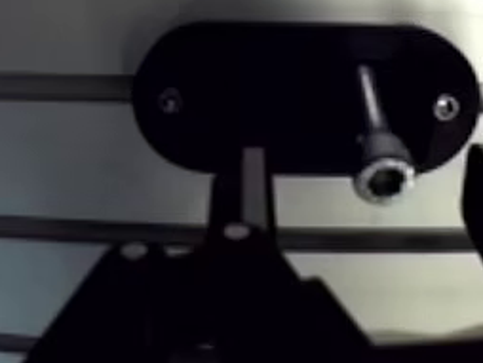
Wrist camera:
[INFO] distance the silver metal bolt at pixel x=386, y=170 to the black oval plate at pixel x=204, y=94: 59 millimetres.
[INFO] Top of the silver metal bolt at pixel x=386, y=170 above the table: 56 millimetres.
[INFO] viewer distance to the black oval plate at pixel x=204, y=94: 209 millimetres.
